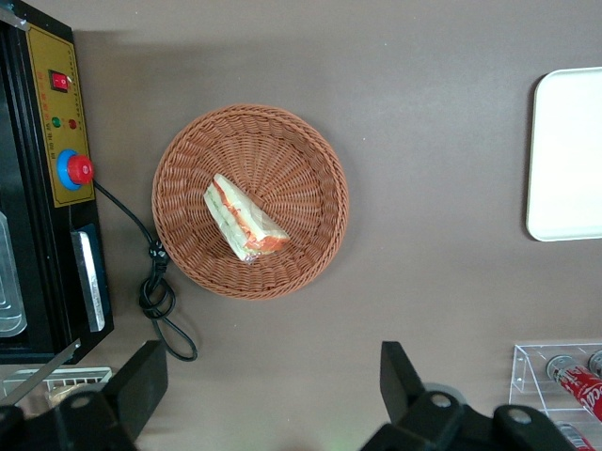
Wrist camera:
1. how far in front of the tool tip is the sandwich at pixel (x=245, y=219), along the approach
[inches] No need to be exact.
13 inches
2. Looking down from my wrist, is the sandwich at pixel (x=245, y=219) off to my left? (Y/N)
Y
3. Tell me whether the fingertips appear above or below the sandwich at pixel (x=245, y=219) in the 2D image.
below
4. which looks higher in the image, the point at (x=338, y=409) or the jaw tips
the jaw tips
